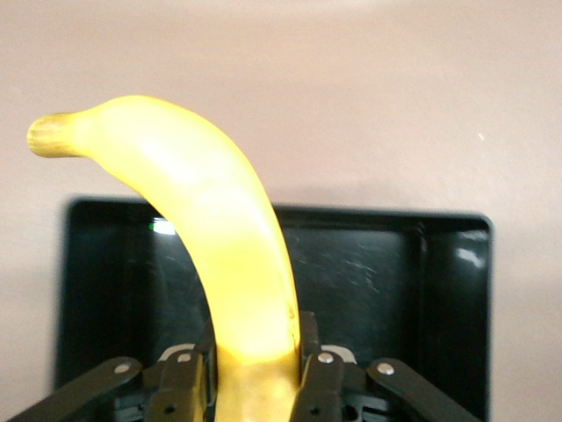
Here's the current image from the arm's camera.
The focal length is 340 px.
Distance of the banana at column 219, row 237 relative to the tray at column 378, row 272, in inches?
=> 10.4
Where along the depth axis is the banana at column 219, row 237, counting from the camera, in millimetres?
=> 115
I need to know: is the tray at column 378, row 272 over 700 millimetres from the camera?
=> No.
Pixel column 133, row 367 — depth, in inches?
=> 4.4
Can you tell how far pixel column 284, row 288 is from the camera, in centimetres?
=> 12.4
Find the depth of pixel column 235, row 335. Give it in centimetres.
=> 12.4
